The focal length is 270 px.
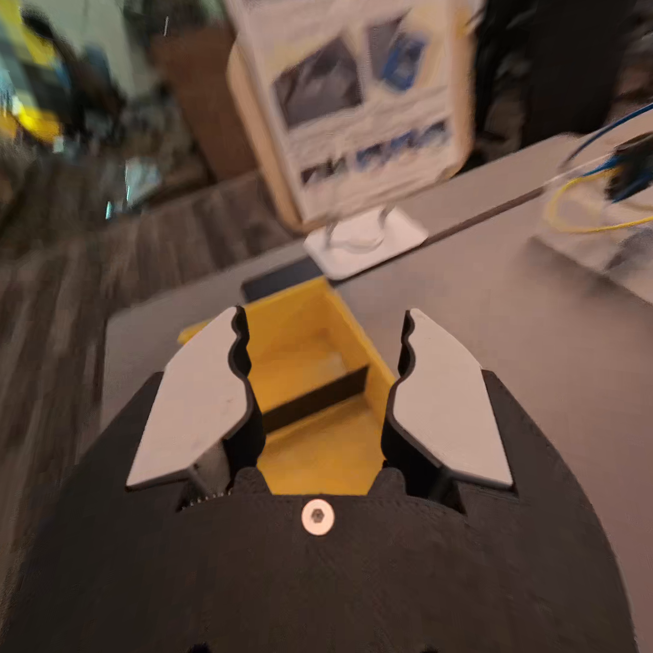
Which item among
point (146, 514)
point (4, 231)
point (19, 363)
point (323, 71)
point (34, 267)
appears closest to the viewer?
point (146, 514)

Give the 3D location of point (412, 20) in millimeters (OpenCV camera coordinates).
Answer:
(110, -393, 352)

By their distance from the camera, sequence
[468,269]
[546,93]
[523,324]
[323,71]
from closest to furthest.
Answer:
[323,71] < [523,324] < [468,269] < [546,93]

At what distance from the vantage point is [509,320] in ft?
1.389

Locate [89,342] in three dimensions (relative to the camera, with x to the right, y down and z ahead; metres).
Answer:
(-1.348, 0.090, 1.561)

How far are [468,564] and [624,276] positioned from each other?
0.584 metres

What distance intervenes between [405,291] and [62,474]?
153.8 cm

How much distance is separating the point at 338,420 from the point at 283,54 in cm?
45.2

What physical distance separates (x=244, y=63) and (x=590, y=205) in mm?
513

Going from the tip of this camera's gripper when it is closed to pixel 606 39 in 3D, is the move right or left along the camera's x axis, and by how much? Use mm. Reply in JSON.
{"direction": "right", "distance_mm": 836}

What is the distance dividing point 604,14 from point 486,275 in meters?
0.993

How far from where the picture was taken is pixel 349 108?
370mm

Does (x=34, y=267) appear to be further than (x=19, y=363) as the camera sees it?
Yes

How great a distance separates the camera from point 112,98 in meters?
3.774

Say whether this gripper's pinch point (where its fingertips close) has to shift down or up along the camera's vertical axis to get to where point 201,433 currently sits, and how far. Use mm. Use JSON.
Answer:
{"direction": "down", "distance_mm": 36}

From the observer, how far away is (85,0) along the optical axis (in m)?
3.990

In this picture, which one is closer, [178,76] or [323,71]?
[323,71]

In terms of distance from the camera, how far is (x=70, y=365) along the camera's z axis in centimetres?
147.8

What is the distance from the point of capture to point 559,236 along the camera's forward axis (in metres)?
0.479

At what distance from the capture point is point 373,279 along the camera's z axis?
518 millimetres

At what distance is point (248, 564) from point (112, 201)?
362.1 centimetres

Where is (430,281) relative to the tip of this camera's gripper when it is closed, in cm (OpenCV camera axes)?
(18.8, -7.2, 35.0)

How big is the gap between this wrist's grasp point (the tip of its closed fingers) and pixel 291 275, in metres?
0.429

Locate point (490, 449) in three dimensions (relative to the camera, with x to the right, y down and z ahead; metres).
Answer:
(0.039, 0.029, 0.065)

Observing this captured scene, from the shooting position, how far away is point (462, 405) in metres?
0.076

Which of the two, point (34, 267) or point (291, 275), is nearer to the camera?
point (291, 275)

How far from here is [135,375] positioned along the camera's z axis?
46.1cm
